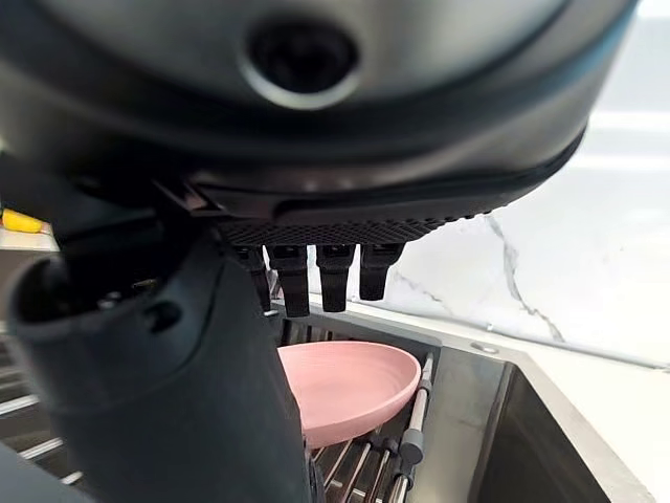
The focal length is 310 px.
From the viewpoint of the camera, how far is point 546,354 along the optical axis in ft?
1.438

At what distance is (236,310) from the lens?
0.063 meters

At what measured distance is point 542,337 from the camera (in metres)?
0.472

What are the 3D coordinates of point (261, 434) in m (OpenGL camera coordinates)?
(-0.015, -0.036, -0.066)

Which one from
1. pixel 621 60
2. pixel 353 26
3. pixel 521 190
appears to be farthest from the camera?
pixel 621 60

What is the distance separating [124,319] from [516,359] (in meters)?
0.385

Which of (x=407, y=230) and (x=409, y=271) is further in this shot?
(x=409, y=271)

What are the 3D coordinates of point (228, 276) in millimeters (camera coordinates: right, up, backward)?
(-21, -3, -63)

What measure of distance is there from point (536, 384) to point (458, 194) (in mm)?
312

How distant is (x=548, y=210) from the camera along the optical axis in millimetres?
455

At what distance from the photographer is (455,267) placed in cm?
50.9

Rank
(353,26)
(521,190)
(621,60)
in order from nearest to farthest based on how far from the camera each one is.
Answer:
1. (353,26)
2. (521,190)
3. (621,60)

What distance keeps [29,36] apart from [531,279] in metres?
0.548

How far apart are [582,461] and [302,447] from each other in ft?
0.680

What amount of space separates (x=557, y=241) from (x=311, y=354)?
38.4 cm

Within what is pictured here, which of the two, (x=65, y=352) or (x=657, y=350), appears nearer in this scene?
(x=65, y=352)

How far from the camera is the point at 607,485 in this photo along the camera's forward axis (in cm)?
16.8

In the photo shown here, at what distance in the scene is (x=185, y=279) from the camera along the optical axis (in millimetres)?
53

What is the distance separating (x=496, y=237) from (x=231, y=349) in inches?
19.79

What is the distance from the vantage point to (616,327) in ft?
1.433

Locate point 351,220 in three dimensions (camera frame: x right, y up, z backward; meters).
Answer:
(0.004, 0.009, -0.070)

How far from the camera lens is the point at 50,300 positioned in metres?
0.050

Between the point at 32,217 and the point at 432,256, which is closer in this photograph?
the point at 32,217
